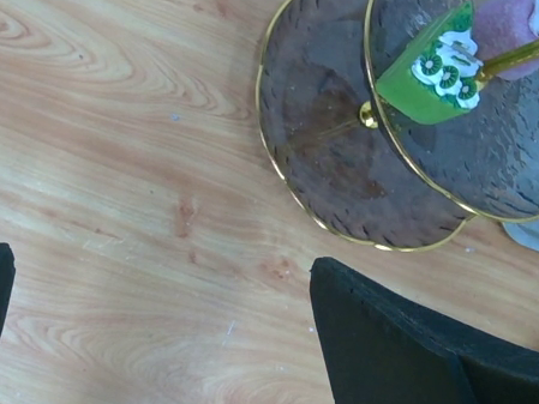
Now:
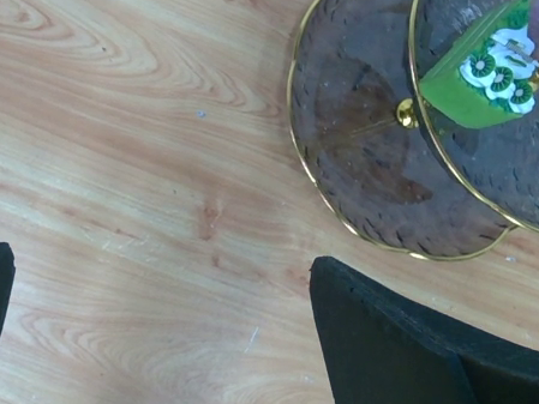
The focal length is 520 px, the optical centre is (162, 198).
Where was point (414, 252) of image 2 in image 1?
[379, 244]
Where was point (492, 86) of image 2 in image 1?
[441, 84]
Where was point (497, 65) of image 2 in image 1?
[444, 64]
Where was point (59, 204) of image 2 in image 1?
[40, 206]
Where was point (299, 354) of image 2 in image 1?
[274, 345]
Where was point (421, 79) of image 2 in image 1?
[378, 79]
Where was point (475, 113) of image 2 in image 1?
[428, 109]
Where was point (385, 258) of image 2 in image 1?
[353, 251]
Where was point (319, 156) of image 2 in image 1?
[289, 155]
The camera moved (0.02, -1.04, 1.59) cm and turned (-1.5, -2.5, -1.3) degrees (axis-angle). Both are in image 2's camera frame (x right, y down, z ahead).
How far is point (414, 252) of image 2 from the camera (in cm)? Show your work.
Match in image 1: (379, 244)
Lens distortion: small
Corrected for the turn = (379, 244) rotated by (1.5, 2.5, 1.3) degrees = (405, 236)
Shift in y = 236 - 252 = -16 px
Pixels from centre = 236 - 198 = 38 px
Depth = (focal length · move down - pixels from centre · move ahead) / shift = (520 · (-1.04) - 38 · 1.59) / (-16) = (-540.8 - 60.42) / (-16) = -601.22 / (-16) = 37.6 cm
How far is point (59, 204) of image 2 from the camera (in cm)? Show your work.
Match in image 1: (40, 206)
Lens distortion: small
Corrected for the turn = (40, 206) rotated by (1.5, 2.5, 1.3) degrees = (64, 190)
Shift in y = 190 - 204 = -14 px
Pixels from centre = 190 - 198 = -8 px
Depth = (focal length · move down - pixels from centre · move ahead) / shift = (520 · (-1.04) - (-8) · 1.59) / (-14) = (-540.8 - (-12.72)) / (-14) = -528.08 / (-14) = 37.7 cm
